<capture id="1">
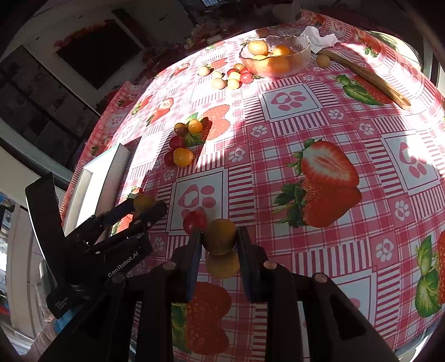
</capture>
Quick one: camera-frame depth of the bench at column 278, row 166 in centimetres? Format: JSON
{"result_cm": 15.6}

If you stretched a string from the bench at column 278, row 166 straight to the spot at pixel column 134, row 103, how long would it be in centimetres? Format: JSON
{"result_cm": 58.9}

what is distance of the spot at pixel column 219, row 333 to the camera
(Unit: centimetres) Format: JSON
{"result_cm": 10.8}

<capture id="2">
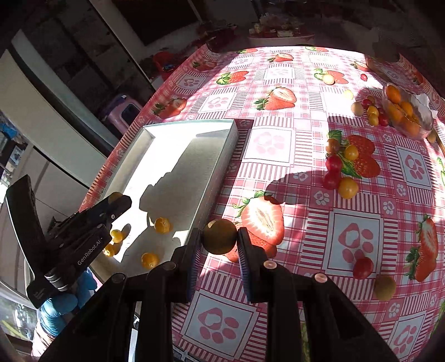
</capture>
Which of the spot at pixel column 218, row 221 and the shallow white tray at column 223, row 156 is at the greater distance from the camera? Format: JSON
{"result": "shallow white tray at column 223, row 156"}

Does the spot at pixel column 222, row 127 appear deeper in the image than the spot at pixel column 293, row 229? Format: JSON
{"result": true}

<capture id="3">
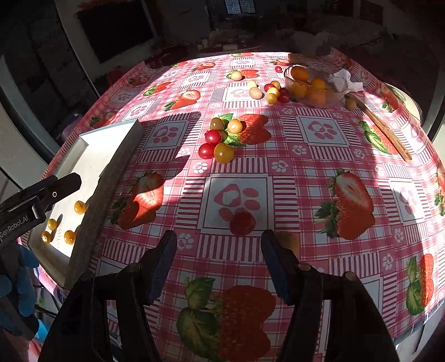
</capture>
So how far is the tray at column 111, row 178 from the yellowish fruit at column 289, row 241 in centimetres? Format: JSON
{"result_cm": 23.7}

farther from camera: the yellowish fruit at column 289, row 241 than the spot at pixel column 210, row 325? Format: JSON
{"result": true}

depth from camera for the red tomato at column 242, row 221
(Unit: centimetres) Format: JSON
{"result_cm": 14.6}

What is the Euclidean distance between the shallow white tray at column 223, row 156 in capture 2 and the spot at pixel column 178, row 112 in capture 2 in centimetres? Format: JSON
{"result_cm": 22.9}

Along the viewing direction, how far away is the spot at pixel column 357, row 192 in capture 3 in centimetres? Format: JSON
{"result_cm": 14.9}

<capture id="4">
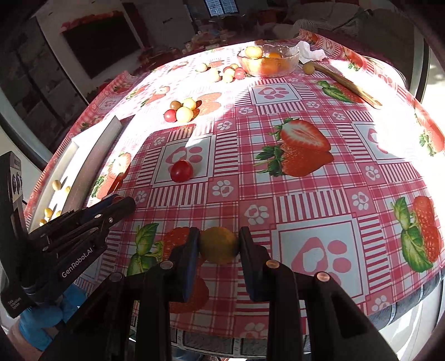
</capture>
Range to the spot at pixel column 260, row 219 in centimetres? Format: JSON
{"result_cm": 13.0}

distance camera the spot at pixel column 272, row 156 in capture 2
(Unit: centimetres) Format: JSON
{"result_cm": 21.9}

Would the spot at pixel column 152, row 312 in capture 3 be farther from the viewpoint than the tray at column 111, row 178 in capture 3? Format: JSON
{"result": false}

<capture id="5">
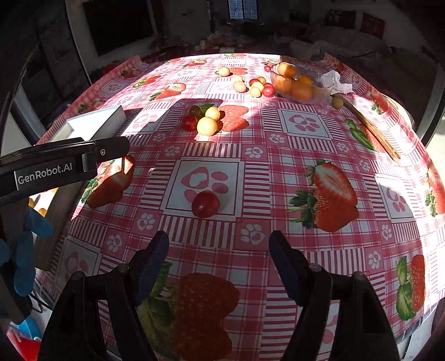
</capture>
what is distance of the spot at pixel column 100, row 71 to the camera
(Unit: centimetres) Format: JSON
{"result_cm": 137.3}

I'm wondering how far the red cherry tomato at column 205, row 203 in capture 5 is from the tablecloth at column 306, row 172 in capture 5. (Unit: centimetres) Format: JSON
{"result_cm": 11.1}

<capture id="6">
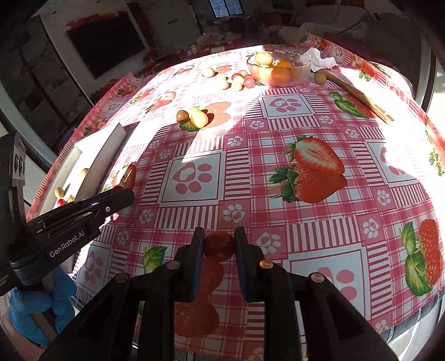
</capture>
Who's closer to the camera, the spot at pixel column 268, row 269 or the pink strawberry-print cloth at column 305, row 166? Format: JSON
{"result": "spot at pixel column 268, row 269"}

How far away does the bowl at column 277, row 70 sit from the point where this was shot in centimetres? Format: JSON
{"result_cm": 20.9}

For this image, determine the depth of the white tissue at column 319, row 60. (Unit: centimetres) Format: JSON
{"result_cm": 24.2}

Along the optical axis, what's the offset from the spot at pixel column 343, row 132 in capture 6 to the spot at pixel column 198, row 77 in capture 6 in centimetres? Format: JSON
{"result_cm": 22.4}

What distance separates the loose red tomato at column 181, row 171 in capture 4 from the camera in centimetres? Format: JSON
{"result_cm": 16.1}

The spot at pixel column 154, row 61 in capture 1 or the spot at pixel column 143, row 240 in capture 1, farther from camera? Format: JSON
{"result": "spot at pixel column 154, row 61 in capture 1"}

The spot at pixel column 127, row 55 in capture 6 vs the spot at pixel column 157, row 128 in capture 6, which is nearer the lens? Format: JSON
{"result": "spot at pixel column 157, row 128 in capture 6"}

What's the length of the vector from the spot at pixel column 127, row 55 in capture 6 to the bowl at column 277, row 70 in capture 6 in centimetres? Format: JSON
{"result_cm": 338.9}

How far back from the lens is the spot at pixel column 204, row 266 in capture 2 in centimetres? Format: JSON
{"result_cm": 18.0}

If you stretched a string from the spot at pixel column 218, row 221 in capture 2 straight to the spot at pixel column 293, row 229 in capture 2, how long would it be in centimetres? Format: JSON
{"result_cm": 9.5}

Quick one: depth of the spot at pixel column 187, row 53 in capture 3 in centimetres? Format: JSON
{"result_cm": 273.5}

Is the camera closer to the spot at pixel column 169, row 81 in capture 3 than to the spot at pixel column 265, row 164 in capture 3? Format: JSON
{"result": false}

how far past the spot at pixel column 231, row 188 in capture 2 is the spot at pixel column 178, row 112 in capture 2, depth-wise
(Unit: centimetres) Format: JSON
{"result_cm": 14.7}

